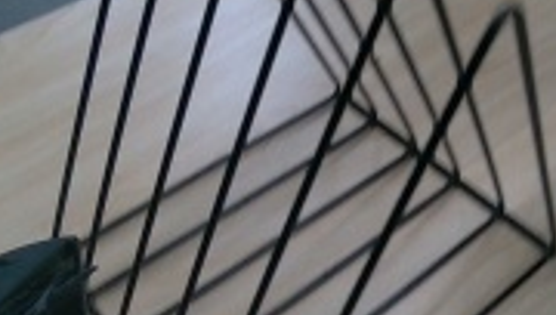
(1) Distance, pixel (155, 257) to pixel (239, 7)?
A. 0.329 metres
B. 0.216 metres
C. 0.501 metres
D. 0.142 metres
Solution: B
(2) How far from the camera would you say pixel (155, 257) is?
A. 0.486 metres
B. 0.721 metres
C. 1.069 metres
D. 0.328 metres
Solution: D
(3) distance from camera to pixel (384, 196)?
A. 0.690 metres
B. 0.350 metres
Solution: B
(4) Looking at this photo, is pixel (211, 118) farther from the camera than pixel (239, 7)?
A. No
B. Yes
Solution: A
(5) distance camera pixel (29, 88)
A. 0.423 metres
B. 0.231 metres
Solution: A
